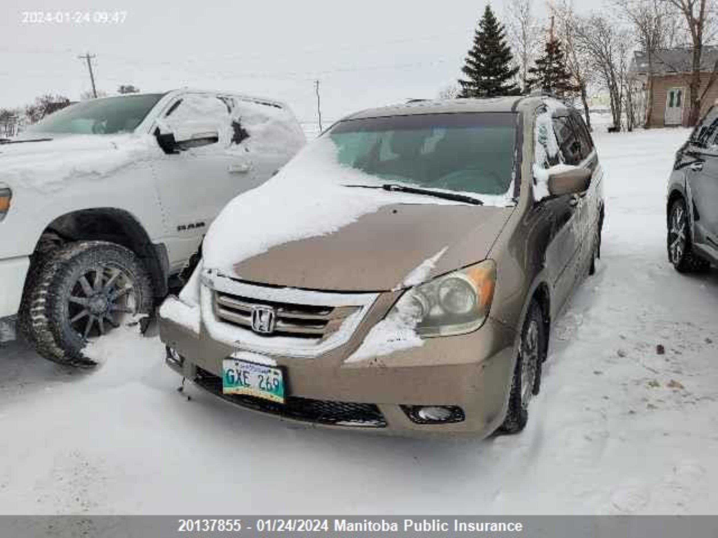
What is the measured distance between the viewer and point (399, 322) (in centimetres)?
229

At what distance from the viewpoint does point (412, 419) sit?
7.52 feet

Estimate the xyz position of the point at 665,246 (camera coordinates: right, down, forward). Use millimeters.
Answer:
(3471, -253, 6375)

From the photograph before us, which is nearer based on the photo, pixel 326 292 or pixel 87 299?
pixel 326 292

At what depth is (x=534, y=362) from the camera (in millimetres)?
2936

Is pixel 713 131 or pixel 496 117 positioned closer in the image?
pixel 496 117

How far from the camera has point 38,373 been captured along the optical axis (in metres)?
3.60

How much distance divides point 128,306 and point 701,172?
15.4 feet

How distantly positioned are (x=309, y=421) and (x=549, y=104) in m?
3.00

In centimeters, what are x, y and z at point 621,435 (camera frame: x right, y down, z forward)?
(130, 82, 278)

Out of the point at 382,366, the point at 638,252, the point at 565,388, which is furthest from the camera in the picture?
the point at 638,252

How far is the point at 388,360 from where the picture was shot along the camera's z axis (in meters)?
2.23

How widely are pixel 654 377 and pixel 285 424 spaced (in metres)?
2.20

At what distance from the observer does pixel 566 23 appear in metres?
38.8

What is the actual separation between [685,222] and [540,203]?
2.97 meters

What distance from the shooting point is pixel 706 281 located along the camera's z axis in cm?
510

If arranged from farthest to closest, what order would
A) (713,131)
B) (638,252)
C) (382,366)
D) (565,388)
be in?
(638,252) > (713,131) > (565,388) > (382,366)

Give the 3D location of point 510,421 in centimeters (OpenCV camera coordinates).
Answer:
(72, 72, 266)

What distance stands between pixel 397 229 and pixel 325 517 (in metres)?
1.29

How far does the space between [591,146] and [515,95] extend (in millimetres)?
1672

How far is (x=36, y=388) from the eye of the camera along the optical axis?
11.1ft

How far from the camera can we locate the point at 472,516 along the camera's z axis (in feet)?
7.49

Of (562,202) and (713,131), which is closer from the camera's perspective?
(562,202)
